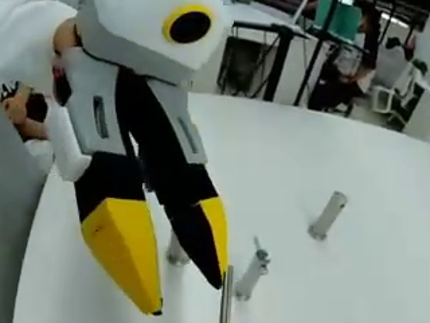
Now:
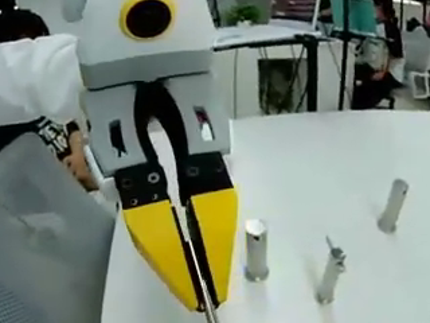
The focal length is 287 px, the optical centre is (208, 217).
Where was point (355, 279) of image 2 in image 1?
[275, 279]
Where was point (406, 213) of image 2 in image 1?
[339, 225]
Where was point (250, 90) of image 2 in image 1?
[212, 64]
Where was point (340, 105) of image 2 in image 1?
[297, 99]
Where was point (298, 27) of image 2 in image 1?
[279, 17]
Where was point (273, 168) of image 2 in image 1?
[216, 151]
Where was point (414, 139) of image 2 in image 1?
[364, 153]
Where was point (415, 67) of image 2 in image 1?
[383, 83]
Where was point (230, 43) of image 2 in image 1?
hidden
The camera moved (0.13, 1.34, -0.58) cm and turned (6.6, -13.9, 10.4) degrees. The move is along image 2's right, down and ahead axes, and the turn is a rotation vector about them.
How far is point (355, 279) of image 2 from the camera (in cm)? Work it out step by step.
In image 1: (275, 279)
Lens distortion: too large to triangulate
Depth ≈ 25.8 cm
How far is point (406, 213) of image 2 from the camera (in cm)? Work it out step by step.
In image 1: (339, 225)
Lens distortion: too large to triangulate
Depth ≈ 31.6 cm
